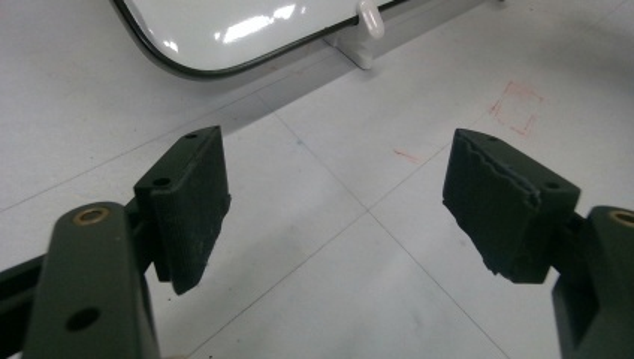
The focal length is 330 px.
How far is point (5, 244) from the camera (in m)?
0.123
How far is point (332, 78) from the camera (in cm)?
19.9
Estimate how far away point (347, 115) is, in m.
0.185
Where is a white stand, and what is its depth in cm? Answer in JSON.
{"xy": [353, 39], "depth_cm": 19.5}
